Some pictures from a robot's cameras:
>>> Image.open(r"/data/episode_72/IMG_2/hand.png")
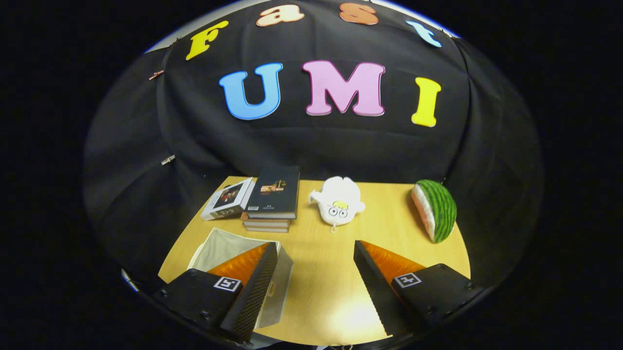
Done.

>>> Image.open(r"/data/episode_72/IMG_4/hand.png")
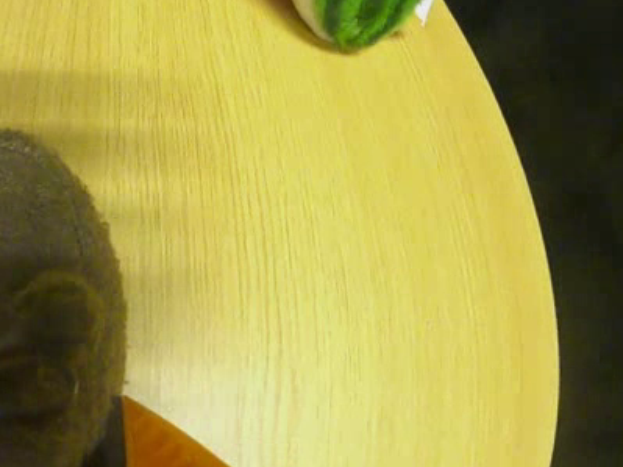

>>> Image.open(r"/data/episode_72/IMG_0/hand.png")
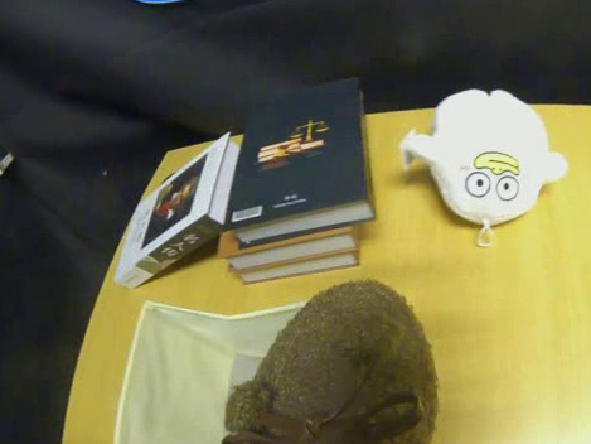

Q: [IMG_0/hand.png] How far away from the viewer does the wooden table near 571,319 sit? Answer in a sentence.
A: In camera coordinates, the wooden table near 571,319 has a depth of 35.3 cm.
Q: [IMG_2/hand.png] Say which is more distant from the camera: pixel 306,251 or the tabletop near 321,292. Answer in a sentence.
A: Comparing how far pixel 306,251 and the tabletop near 321,292 are from the camera, the farther is pixel 306,251.
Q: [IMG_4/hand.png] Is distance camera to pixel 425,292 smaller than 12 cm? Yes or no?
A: No.
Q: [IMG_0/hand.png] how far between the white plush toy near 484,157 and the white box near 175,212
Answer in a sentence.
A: The distance from the white plush toy near 484,157 to the white box near 175,212 is 41.1 cm.
